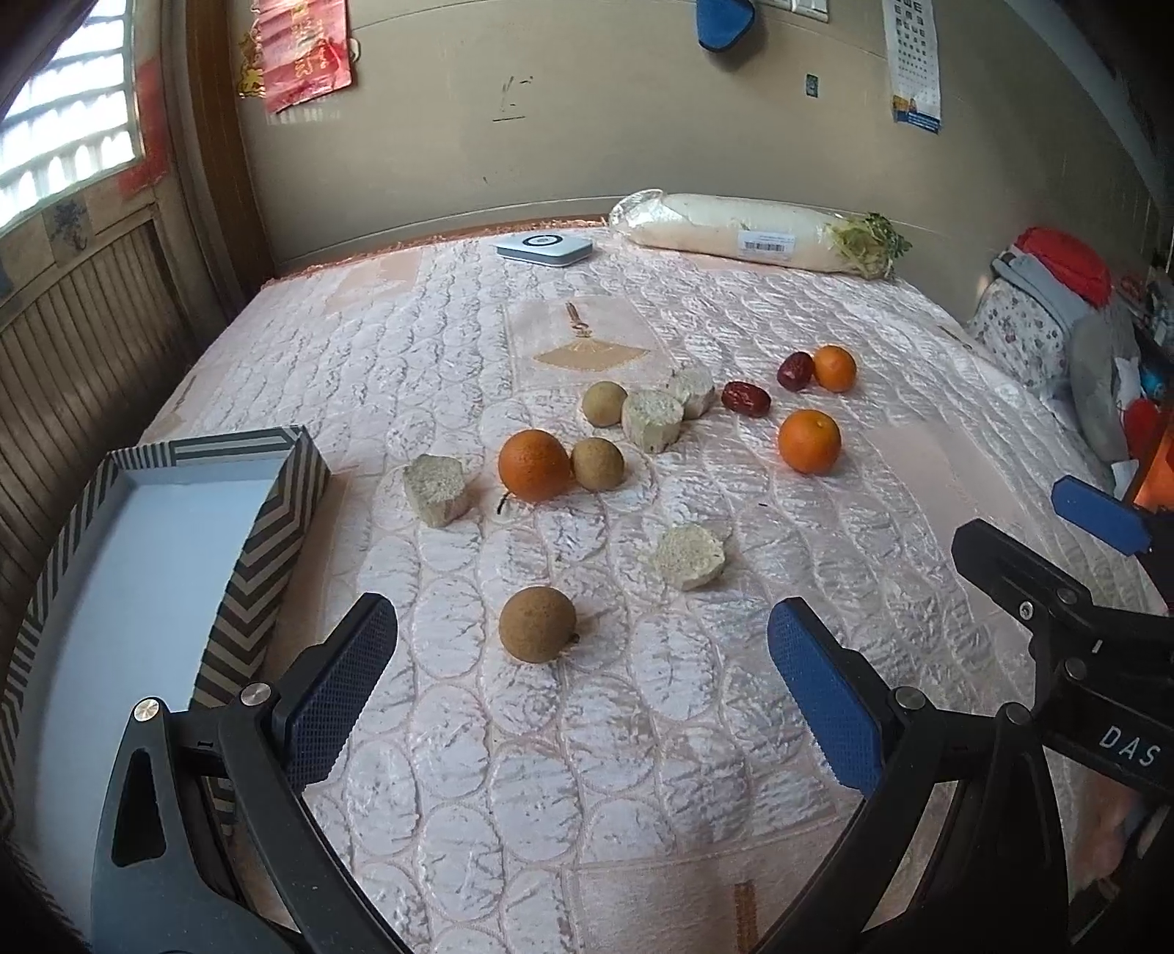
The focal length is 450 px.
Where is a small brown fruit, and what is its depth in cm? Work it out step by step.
Location: (599, 463)
Edge pixels: (594, 436), (603, 491)
Size in the image = sqrt((603 - 594)^2 + (491 - 436)^2) = 56 px
Actual size: about 2.5 cm
Depth = focal length * actual size / size in the image = 450 * 2.5 / 56 = 20.1 cm
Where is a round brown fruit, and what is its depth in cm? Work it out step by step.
Location: (536, 624)
Edge pixels: (498, 625), (577, 625)
Size in the image = 577 - 498 = 79 px
Actual size: about 2.7 cm
Depth = focal length * actual size / size in the image = 450 * 2.7 / 79 = 15.4 cm
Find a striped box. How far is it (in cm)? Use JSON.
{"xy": [287, 507], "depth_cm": 17.7}
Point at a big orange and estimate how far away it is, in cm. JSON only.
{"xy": [534, 464], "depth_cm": 19.1}
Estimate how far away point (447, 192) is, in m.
0.62
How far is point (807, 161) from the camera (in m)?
0.63
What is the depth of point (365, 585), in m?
0.18
